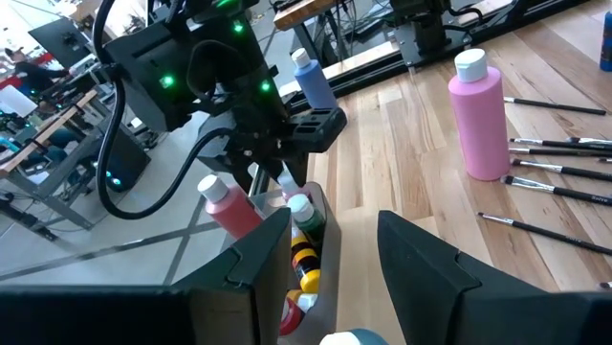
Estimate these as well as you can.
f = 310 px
| the white cap near [470, 60] ahead of fingertips along the gripper's pointing direction | 8.8 inches |
| TCP to the small red bottle near [230, 209] along tool axis | 8.8 inches |
| Wrist image vertical direction from the tool axis for the white cap near [470, 60] | up |
| the white cap near [470, 60] offset from gripper (L/R) | 5.8 inches right |
